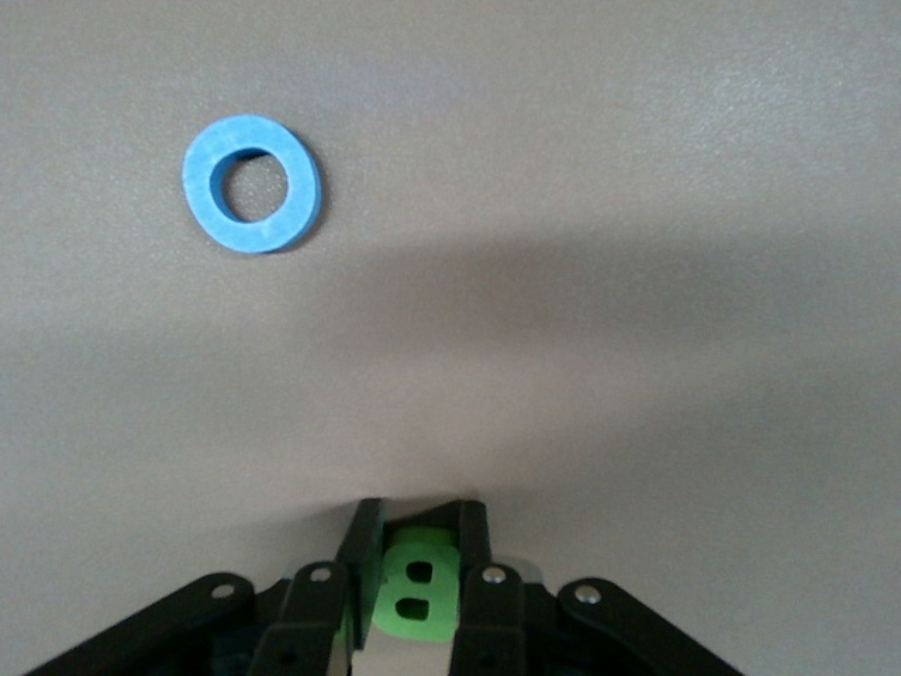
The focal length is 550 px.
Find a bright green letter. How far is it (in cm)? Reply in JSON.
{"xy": [414, 590], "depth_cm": 15.1}
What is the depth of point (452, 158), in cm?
14.0
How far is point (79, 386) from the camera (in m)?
0.147
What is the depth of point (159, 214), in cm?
14.0
